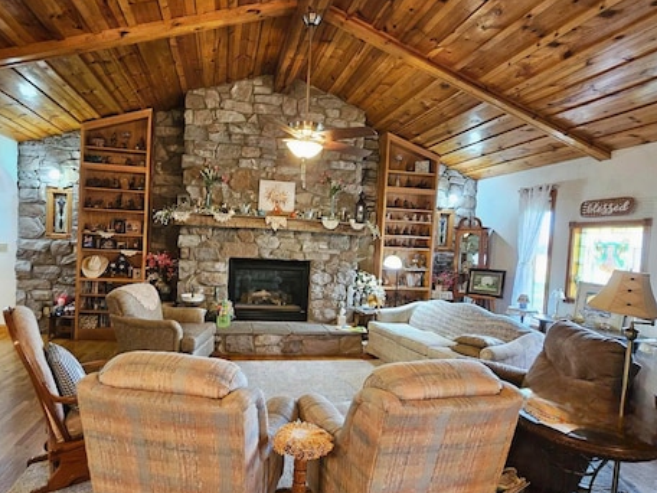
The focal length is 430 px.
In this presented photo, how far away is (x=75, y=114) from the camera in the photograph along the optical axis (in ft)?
17.2

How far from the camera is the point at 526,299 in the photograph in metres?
5.87

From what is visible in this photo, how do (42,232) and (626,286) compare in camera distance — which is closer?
(626,286)

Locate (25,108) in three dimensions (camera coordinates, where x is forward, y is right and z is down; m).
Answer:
(4.66, -3.52, -1.59)

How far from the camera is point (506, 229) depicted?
22.3 ft

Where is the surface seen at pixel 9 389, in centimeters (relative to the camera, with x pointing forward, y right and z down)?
(356, -290, 130)

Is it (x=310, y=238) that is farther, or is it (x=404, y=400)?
(x=310, y=238)

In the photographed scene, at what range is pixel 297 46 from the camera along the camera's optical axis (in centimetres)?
468

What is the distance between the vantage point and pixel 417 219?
23.1 ft

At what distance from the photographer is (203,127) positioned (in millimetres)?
5924

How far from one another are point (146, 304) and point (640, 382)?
4232 millimetres

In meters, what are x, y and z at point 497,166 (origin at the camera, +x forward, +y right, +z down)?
(6.81, 2.54, -1.21)

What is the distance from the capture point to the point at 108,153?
19.2 feet

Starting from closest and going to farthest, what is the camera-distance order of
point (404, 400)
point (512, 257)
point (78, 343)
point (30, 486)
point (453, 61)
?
point (404, 400)
point (30, 486)
point (453, 61)
point (78, 343)
point (512, 257)

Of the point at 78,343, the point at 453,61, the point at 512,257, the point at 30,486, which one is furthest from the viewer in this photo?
the point at 512,257

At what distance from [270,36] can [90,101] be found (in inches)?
91.6

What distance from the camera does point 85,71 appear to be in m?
4.21

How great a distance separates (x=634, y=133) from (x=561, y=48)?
156cm

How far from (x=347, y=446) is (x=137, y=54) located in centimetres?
431

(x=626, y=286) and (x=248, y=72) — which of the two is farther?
(x=248, y=72)

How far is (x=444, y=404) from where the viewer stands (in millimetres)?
1661

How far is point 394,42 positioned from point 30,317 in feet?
13.1

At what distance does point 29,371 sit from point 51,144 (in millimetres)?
5016
